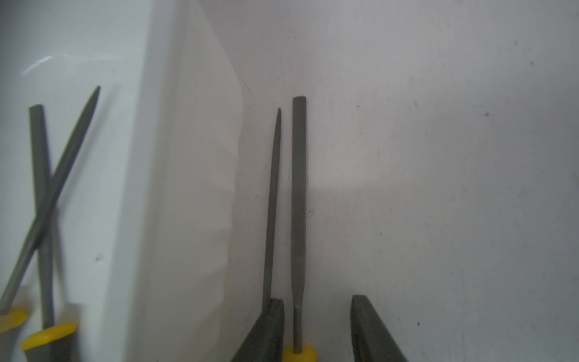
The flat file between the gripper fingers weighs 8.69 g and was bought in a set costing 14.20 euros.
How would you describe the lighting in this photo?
dim and hazy
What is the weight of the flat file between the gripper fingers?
8.69 g
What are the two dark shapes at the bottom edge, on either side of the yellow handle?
the gripper's fingers
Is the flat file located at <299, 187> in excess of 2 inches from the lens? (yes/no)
yes
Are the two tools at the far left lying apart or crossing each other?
They are crossing each other.
